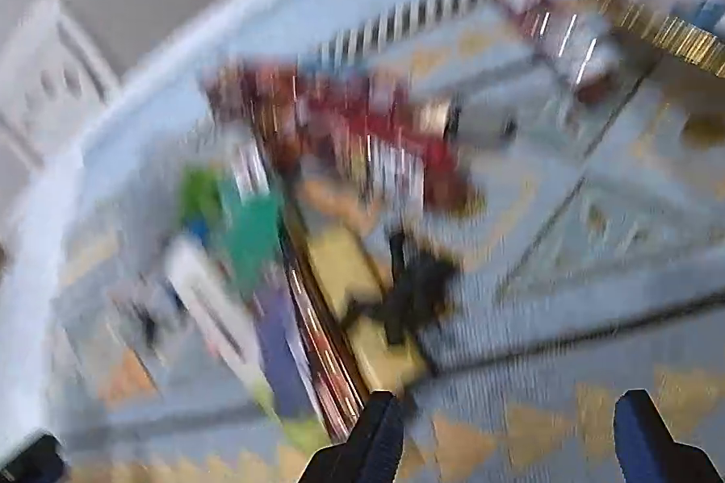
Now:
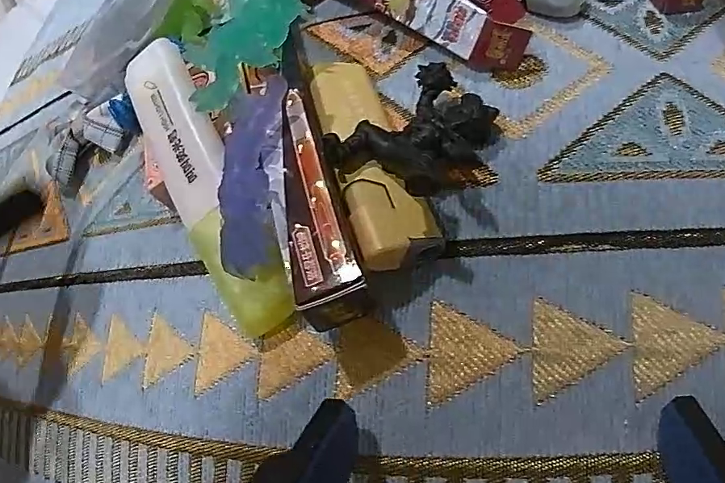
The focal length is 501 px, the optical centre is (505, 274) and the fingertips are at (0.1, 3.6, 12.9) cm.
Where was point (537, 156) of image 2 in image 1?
[490, 284]
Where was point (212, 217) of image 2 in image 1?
[261, 384]
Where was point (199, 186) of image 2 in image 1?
[247, 364]
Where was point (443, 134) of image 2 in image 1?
[413, 287]
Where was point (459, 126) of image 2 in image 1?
[424, 275]
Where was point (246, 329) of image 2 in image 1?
[302, 450]
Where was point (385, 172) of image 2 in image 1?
[376, 324]
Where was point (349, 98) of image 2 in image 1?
[339, 266]
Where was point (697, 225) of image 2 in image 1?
[626, 312]
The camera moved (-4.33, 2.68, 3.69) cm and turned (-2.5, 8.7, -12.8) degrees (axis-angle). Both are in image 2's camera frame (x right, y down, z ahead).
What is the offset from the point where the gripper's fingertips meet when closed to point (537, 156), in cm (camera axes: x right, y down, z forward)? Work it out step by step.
Match in image 1: (490, 284)
Lens distortion: small
Corrected for the turn = (490, 284) rotated by (2.5, -8.7, 12.8) degrees = (414, 250)
Shift in x = 414 - 537 = -123 px
Pixels from centre = 414 - 505 = -91 px
Depth = (focal length · move right - pixels from centre · move ahead) / shift = (501 · (-4.33) - (-91) · 3.69) / (-123) = (-2169.33 - (-335.79)) / (-123) = -1833.54 / (-123) = 14.9 cm
Right of the camera = (x - centre x) · depth / focal length = (537 - 505) · 14.9 / 501 = 1.0 cm
Down from the camera = (y - centre y) · depth / focal length = (156 - 274) · 14.9 / 501 = -3.5 cm
Offset = (right, down, depth) - fingertips = (1.0, -3.5, 14.9) - (0.1, 3.6, 12.9) = (0.9, -7.1, 2.0) cm
Would the fingertips close on that exact spot? no
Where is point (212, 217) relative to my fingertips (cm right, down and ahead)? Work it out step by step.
Match in image 1: (261, 384)
Lens distortion: too large to triangulate
Depth by eye ≈ 12.9 cm
Right of the camera ≈ -8.7 cm
Down from the camera ≈ -1.7 cm
Offset = (right, down, depth) - fingertips = (-8.7, -1.7, 12.9) - (0.1, 3.6, 12.9) = (-8.8, -5.3, 0.0) cm
Would the fingertips close on that exact spot? no
